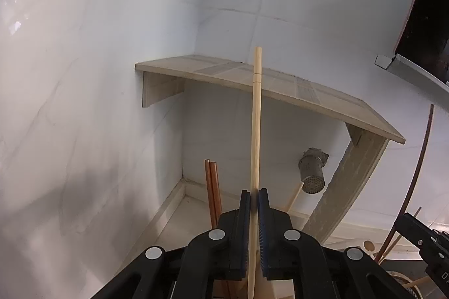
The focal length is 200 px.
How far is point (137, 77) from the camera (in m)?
0.195
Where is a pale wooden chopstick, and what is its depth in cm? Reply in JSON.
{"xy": [255, 144], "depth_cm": 12.4}
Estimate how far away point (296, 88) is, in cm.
21.7
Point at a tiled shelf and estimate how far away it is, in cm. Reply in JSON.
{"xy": [283, 89], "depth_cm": 19.4}
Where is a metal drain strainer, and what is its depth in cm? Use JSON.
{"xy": [312, 174], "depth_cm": 31.4}
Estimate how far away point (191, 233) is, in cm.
36.1
